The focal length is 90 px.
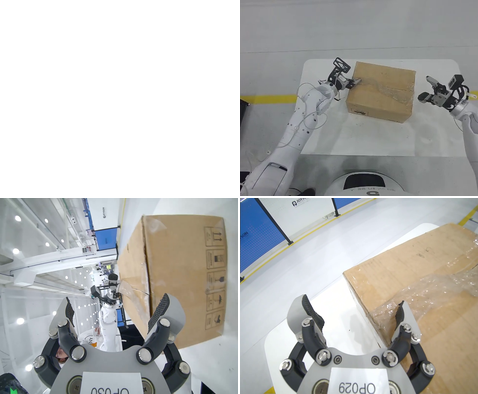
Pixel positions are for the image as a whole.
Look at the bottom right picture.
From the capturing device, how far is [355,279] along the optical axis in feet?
0.50

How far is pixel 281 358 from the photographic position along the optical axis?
0.27m

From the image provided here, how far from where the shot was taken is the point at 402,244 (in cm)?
17.4

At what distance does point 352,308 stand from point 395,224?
204.9cm

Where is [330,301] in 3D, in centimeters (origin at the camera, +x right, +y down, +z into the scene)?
(-9.2, 1.3, 33.6)

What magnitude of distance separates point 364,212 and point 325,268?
6.240 feet

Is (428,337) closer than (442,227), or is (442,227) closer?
(428,337)

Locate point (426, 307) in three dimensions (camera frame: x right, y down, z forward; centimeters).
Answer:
(9.3, 1.3, 11.4)

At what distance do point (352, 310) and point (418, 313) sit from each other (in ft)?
0.72

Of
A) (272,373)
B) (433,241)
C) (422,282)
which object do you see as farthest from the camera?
(272,373)

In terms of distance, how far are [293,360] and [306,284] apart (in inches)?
57.34

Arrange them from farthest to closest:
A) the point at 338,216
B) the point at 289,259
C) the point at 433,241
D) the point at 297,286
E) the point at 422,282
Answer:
the point at 338,216
the point at 289,259
the point at 297,286
the point at 433,241
the point at 422,282

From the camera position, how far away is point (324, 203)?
194.9 cm

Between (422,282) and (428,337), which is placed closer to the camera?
(428,337)

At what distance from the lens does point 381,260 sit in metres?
0.17

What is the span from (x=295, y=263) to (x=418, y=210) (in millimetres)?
2745

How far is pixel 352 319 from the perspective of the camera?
0.964 feet

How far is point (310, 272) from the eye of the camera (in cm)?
143.7

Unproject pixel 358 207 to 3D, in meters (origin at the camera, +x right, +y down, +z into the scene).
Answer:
(0.076, -2.422, 2.241)

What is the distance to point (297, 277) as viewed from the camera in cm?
144.0

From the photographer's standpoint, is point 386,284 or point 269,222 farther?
point 269,222

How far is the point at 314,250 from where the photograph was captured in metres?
1.70

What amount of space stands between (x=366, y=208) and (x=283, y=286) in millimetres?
2635
